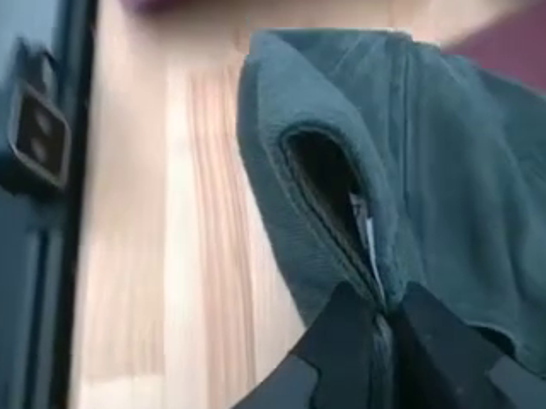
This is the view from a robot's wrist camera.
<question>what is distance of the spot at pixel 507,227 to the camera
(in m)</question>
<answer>0.17 m</answer>
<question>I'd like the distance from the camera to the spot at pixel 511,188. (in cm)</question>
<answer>17 cm</answer>
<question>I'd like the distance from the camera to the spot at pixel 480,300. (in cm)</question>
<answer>16 cm</answer>
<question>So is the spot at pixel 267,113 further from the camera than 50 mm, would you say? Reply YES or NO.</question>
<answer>YES</answer>
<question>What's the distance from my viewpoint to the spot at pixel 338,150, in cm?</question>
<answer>11 cm</answer>
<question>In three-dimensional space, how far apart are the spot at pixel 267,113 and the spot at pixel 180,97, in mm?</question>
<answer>248 mm</answer>
